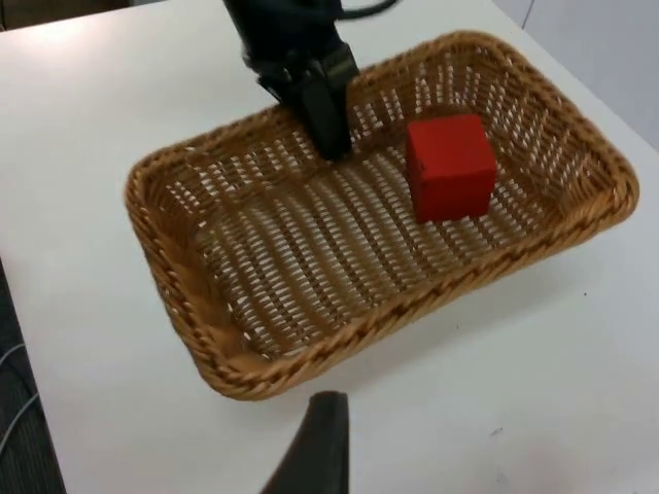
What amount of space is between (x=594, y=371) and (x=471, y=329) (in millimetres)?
110

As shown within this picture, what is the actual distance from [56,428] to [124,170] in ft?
0.884

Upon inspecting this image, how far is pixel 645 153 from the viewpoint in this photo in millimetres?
730

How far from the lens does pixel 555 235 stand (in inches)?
16.81

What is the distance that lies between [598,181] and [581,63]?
1.276 ft

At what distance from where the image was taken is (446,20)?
0.851m

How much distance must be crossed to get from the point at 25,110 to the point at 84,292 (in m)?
0.249

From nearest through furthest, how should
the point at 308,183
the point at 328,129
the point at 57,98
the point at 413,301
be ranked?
the point at 413,301
the point at 328,129
the point at 308,183
the point at 57,98

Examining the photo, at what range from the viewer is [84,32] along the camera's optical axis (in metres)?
0.754

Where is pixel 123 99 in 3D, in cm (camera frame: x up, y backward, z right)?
(18.2, -69.3, -22.5)

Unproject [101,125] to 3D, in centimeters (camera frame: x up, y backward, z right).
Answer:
(14.7, -66.6, -23.9)

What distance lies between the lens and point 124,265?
0.564 metres

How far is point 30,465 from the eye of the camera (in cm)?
123.6

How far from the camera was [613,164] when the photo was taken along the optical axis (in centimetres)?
45.7

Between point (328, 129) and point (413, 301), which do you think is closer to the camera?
point (413, 301)

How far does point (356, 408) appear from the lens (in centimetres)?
50.6

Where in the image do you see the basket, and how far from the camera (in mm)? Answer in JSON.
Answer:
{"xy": [206, 350], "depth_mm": 383}

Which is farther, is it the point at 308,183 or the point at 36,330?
the point at 308,183
